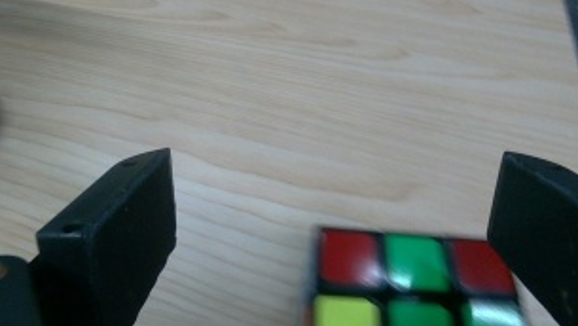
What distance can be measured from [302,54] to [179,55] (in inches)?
2.87

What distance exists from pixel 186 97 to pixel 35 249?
0.10 meters

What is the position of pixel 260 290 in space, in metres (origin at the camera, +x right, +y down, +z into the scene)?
(-0.011, 0.050, 0.163)

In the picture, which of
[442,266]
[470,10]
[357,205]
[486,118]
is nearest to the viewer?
[442,266]

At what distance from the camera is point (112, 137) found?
204mm

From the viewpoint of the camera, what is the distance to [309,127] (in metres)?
0.21

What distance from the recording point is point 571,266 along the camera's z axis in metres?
0.07

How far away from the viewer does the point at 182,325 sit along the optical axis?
0.507 ft

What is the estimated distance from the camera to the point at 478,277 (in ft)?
0.36

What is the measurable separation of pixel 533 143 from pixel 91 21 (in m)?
0.27

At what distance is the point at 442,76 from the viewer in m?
0.24

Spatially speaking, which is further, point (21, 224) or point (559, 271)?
point (21, 224)

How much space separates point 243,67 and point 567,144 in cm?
18.0

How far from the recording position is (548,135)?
21.7cm

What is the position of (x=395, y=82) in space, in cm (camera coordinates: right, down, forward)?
(6.1, -4.6, 23.6)

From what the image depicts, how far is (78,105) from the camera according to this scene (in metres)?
0.22

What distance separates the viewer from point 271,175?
0.639 ft

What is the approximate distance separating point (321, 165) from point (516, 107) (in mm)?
120

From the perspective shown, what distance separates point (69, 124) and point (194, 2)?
0.12 metres

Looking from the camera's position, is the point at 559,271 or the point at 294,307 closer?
the point at 559,271

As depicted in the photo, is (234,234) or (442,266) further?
(234,234)

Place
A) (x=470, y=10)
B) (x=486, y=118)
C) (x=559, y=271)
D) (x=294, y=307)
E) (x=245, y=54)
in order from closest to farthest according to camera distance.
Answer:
(x=559, y=271)
(x=294, y=307)
(x=486, y=118)
(x=245, y=54)
(x=470, y=10)

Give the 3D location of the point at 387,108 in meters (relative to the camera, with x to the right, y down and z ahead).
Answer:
(0.053, -0.029, 0.223)
